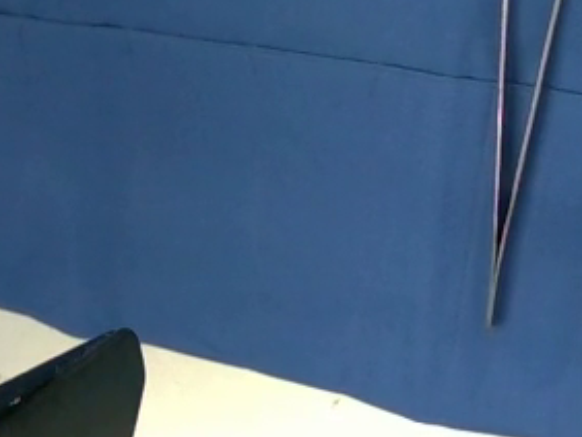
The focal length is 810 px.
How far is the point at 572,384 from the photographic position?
274mm

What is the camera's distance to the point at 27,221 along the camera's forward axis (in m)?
0.34

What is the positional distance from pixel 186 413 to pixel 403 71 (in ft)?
0.59

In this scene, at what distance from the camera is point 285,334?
314mm

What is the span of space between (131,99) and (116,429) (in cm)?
17.9

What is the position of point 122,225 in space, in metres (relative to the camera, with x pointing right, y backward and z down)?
(-0.064, -0.324, 0.003)

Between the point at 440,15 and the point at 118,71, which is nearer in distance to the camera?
the point at 440,15

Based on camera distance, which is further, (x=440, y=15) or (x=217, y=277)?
(x=217, y=277)

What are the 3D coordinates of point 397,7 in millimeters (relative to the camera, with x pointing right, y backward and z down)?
(33, -249, -65)

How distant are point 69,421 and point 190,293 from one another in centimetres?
20.3

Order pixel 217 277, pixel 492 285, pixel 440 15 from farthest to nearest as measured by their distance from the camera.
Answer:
pixel 217 277
pixel 492 285
pixel 440 15

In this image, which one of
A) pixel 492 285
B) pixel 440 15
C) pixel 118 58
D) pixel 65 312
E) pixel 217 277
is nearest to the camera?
pixel 440 15

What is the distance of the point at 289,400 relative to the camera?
1.077 feet

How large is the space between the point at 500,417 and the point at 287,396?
87 mm

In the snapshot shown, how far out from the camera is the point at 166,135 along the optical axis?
300mm

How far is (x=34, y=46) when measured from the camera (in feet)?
1.01

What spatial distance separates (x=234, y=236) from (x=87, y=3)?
95 millimetres

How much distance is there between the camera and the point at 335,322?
0.30m

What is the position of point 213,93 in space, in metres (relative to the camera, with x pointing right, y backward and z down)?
(-0.026, -0.286, -0.043)

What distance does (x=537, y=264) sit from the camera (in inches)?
10.32

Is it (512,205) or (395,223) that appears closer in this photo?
(512,205)

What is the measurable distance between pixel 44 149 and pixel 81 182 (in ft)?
0.06

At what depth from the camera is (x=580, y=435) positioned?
28.0 cm
